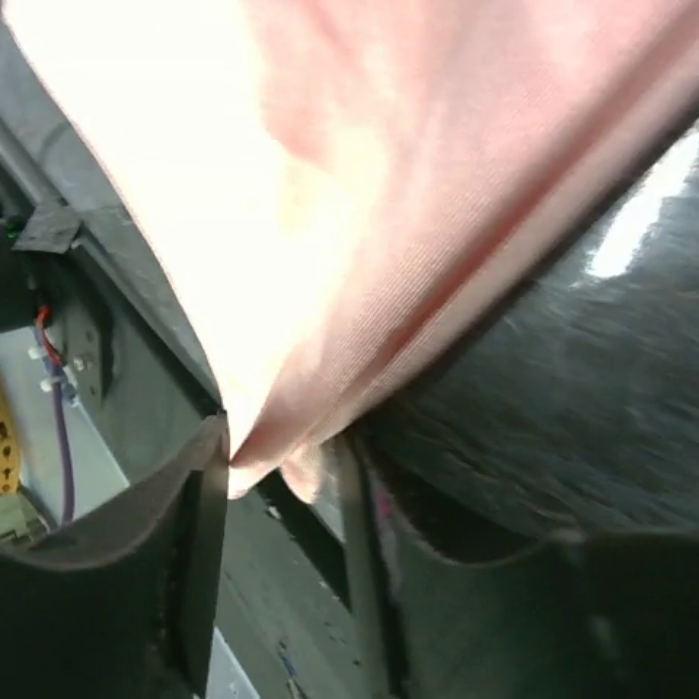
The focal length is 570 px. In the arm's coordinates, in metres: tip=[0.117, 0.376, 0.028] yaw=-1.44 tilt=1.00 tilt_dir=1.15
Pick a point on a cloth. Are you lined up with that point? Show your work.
Cloth: at (341, 174)
Where the gripper would land if lowered vertically: (284, 430)
Offset right in the picture ≈ 0.014 m
Offset up in the picture ≈ 0.065 m
Picture right, in the arm's axes = (cos(yaw), sin(yaw)) = (cos(-1.44), sin(-1.44)) = (0.130, -0.991)
Picture up, in the arm's axes = (-sin(yaw), cos(yaw)) = (0.991, 0.130)
Move = offset right * picture right + offset up * picture up = 0.014 * (0.130, -0.991) + 0.065 * (0.991, 0.130) = (0.066, -0.005) m
New position = tip + move = (0.117, 0.376) + (0.066, -0.005) = (0.183, 0.371) m
Length of the move = sqrt(0.066^2 + (-0.005)^2) = 0.066 m
Lined up (within 0.02 m)? 0.066 >= 0.02, so no
